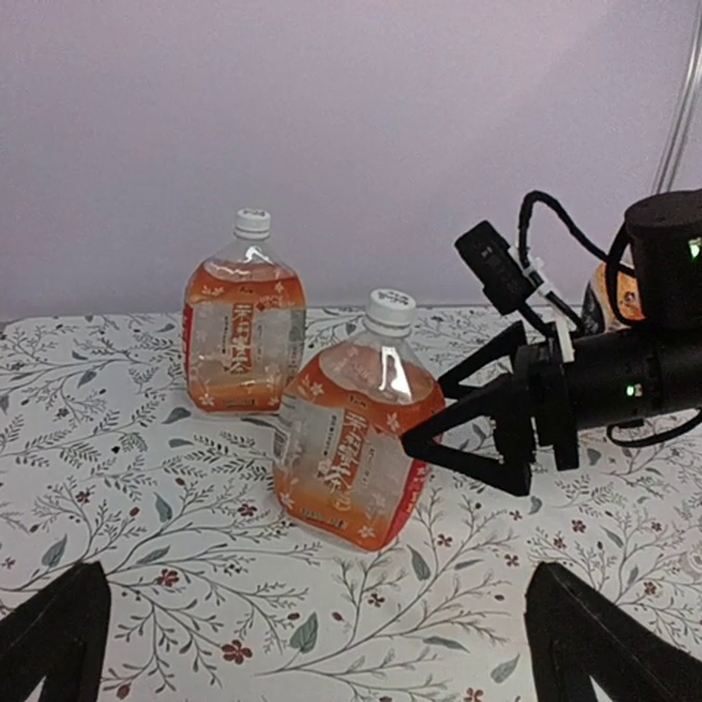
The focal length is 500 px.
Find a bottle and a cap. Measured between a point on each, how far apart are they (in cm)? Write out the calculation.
Bottle: at (347, 481), depth ≈ 35.3 cm
Cap: at (389, 310), depth ≈ 29.2 cm
Gap across the image ≈ 12.1 cm
Depth gap = 35.3 - 29.2 = 6.1 cm
Straight-line distance = √(gap across the image² + depth gap²) = √(12.1² + 6.1²) = 13.6 cm
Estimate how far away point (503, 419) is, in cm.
24.2
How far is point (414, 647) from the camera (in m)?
0.302
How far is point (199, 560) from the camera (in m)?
0.343
